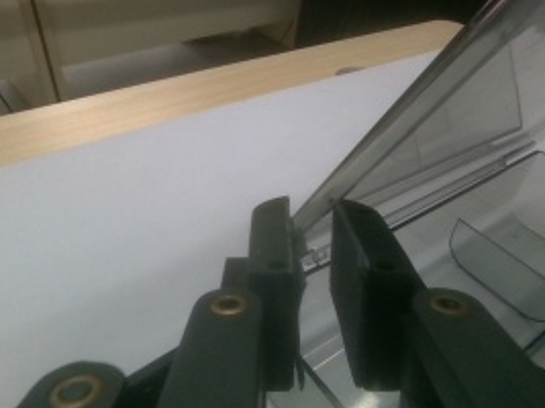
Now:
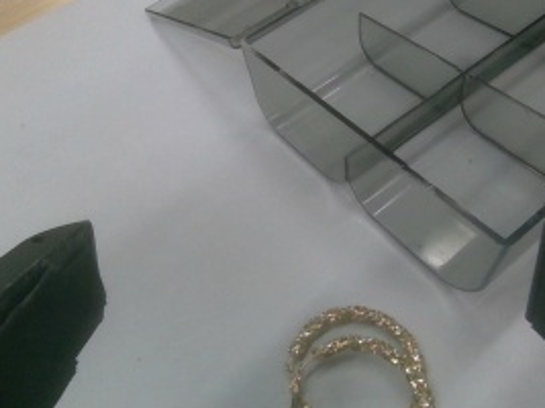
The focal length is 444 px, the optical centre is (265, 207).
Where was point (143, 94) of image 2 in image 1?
[109, 302]
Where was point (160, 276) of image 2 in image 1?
out of view
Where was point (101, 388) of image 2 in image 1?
out of view
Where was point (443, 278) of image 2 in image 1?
out of view
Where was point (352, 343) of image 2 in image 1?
out of view
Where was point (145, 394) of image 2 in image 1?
out of view
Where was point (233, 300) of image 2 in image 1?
out of view
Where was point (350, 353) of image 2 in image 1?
out of view
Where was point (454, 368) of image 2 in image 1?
out of view
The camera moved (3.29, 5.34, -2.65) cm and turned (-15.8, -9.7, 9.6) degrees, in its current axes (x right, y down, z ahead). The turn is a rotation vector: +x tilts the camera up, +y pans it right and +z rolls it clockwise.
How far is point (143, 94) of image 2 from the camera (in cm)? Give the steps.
In image 1: (109, 302)
Lens distortion: small
Without the rotation = (109, 302) rotated by (15.8, 9.7, -9.6) degrees = (199, 194)
Shift in y = 194 - 94 = 100 px
Pixels from centre = 194 - 207 = -13 px
Depth = (focal length · move down - pixels from centre · move ahead) / shift = (444 · 5.34 - (-13) · (-2.65)) / 100 = (2370.96 - 34.45) / 100 = 2336.51 / 100 = 23.4 cm
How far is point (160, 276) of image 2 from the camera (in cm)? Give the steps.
In image 1: out of view, so can't triangulate
Depth by eye ≈ 17.0 cm
